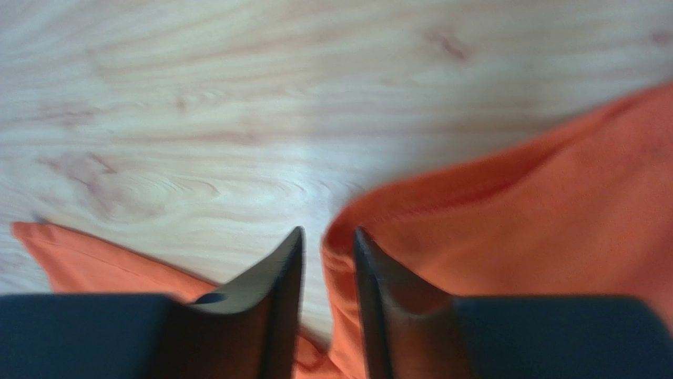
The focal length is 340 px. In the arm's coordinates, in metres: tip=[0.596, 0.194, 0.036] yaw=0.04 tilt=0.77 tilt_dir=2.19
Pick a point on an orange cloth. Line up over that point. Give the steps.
Orange cloth: pixel (336, 260)
Going straight down, the gripper lands at: (339, 221)
Offset right in the picture ~ 0.000 m
Offset up in the picture ~ -0.019 m
Picture right, in the arm's axes = (cos(yaw), sin(yaw)) = (cos(0.04), sin(0.04)) = (0.999, 0.040)
Picture up, in the arm's axes = (-sin(yaw), cos(yaw)) = (-0.040, 0.999)
Move = offset right * picture right + offset up * picture up = 0.000 * (0.999, 0.040) + (-0.019) * (-0.040, 0.999) = (0.001, -0.019) m
Target = tip + move = (0.596, 0.194) + (0.001, -0.019) = (0.597, 0.175) m
Distance to move = sqrt(0.001**2 + (-0.019)**2) = 0.019 m
Lined up before moving (within 0.02 m)? 0.019 < 0.02, so yes
